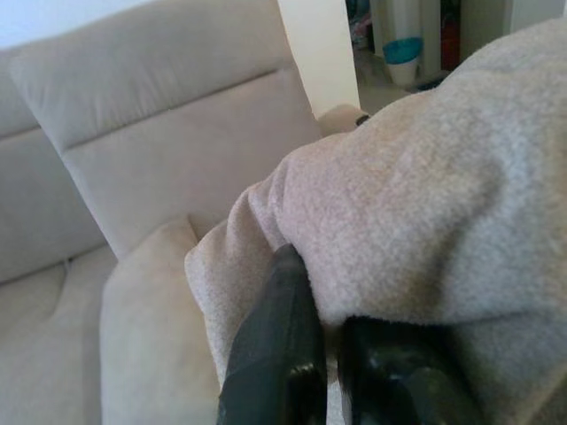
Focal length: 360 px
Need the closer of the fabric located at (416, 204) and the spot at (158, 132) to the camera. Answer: fabric located at (416, 204)
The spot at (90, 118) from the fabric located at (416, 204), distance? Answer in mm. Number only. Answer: 883
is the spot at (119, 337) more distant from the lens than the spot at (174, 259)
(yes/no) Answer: no
